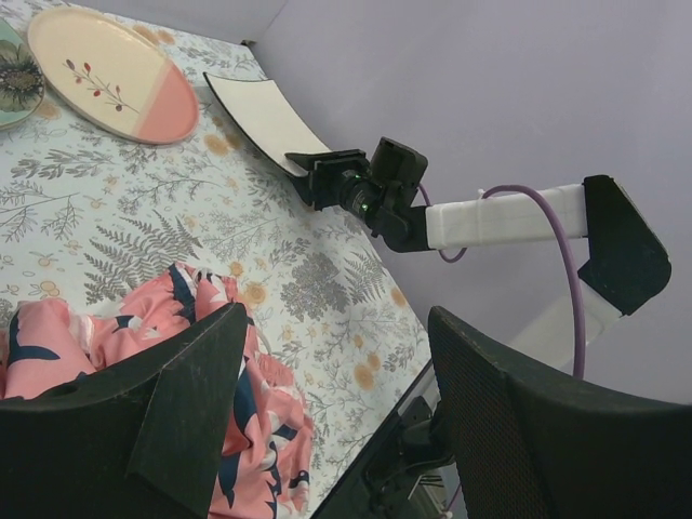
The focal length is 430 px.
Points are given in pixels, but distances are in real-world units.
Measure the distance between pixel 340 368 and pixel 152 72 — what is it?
492 mm

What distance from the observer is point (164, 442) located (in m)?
0.083

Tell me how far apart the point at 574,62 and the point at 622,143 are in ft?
0.458

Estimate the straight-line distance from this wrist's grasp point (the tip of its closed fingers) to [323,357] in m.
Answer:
0.440

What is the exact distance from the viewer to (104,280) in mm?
410

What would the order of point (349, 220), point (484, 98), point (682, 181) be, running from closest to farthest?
point (682, 181) < point (484, 98) < point (349, 220)

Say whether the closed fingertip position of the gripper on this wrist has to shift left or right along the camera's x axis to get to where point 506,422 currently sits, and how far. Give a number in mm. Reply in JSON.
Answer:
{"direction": "right", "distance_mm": 33}

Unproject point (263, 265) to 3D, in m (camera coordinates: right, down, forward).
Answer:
(-0.101, 0.003, 0.579)

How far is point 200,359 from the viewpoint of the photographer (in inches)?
4.04

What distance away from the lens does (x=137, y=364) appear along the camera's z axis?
0.295 feet

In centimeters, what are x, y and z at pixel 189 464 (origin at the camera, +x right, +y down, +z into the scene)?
(-3.4, 4.6, 9.6)

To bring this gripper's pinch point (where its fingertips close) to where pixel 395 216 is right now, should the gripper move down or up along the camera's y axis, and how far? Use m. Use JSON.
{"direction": "up", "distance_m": 0.077}

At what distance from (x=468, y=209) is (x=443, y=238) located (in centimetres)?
4.5

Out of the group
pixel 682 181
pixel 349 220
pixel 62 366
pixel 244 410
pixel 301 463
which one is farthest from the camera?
pixel 349 220

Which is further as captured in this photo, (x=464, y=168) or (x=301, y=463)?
(x=464, y=168)

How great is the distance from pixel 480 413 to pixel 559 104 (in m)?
0.693

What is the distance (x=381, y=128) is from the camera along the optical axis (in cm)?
79.9

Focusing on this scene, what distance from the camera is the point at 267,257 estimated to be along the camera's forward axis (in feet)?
1.940

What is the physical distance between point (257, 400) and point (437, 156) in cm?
56.3

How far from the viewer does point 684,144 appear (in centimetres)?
58.1

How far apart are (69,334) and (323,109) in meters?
0.674

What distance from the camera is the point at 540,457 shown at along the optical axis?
65mm

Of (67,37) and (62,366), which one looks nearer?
(62,366)

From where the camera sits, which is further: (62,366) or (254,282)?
(254,282)

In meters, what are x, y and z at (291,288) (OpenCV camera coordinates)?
(-0.065, 0.035, 0.597)

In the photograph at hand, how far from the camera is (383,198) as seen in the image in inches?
22.66

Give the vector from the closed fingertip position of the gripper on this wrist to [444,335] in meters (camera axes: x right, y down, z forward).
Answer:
(0.033, 0.003, -0.025)
